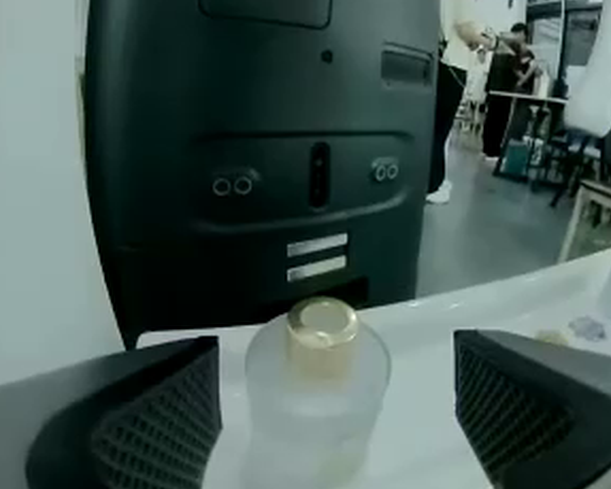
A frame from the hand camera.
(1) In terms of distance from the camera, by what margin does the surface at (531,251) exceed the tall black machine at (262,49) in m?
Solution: 1.107
